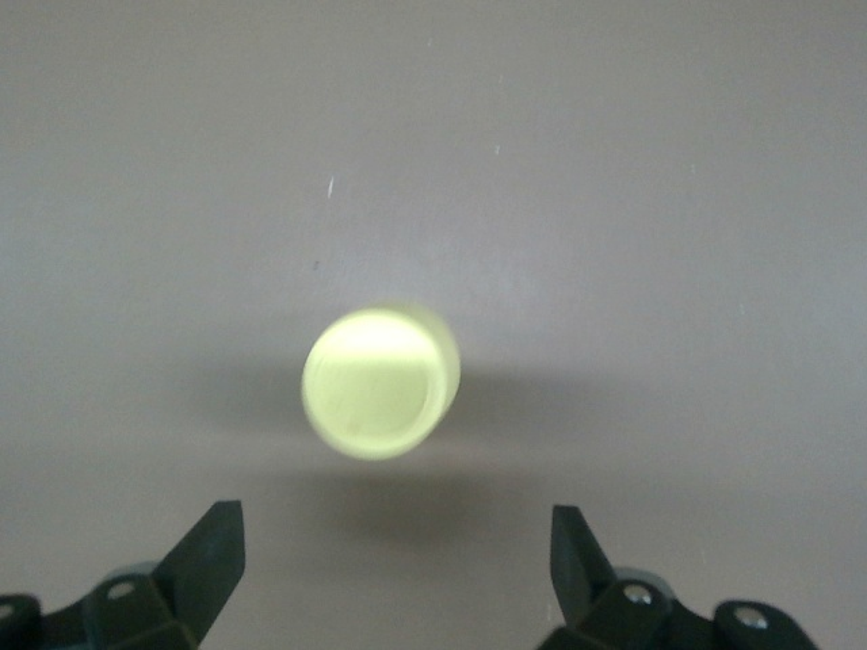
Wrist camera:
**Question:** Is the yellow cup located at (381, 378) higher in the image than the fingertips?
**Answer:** Yes.

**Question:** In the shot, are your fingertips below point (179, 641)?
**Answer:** No.

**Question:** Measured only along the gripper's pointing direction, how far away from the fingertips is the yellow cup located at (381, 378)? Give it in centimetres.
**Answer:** Approximately 3.7 cm.

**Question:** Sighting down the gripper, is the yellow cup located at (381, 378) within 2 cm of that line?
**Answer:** no

